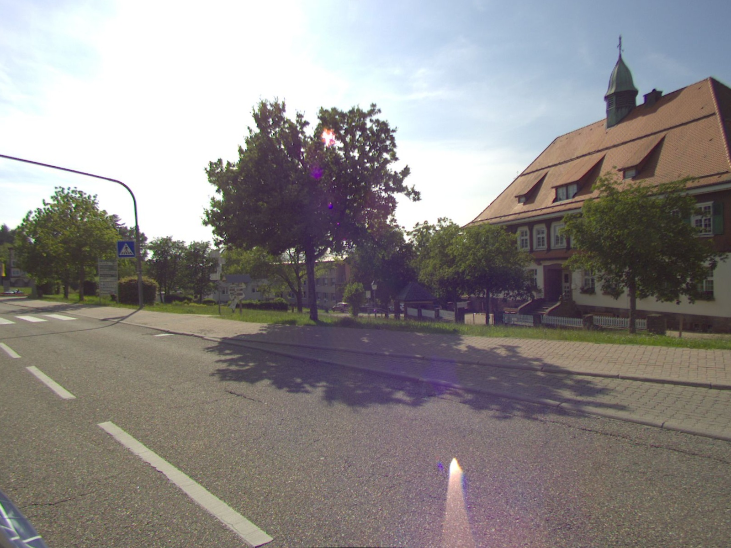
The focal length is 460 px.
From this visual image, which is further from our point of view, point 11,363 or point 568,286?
point 568,286

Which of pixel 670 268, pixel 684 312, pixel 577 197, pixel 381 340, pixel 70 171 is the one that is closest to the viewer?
pixel 381 340

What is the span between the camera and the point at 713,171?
2632 cm

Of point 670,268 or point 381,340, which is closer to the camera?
point 381,340

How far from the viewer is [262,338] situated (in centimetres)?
1114

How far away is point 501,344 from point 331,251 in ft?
23.1

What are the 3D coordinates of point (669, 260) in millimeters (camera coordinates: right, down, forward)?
(15240, -683, 23184)

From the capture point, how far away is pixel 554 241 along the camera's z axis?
38.5 m

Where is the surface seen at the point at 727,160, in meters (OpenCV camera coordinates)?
(20.31, -6.22, 25.97)

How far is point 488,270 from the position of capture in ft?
100

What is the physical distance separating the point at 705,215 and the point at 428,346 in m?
25.7

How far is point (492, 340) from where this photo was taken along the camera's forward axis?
30.1ft

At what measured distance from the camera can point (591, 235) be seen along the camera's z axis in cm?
2420

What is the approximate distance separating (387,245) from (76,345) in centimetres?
840

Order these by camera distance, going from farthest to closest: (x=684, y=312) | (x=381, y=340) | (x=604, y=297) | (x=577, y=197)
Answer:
(x=577, y=197), (x=604, y=297), (x=684, y=312), (x=381, y=340)

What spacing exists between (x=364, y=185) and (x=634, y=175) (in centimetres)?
2876

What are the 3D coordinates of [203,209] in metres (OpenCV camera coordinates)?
(-4.83, -1.86, 13.47)

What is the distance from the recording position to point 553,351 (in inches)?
311

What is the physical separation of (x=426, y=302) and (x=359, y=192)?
125ft

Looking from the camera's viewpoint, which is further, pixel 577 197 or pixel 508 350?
pixel 577 197

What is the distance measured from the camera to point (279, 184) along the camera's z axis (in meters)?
12.3

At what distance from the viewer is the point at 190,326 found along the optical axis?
14.0m

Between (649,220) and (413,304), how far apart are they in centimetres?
2796
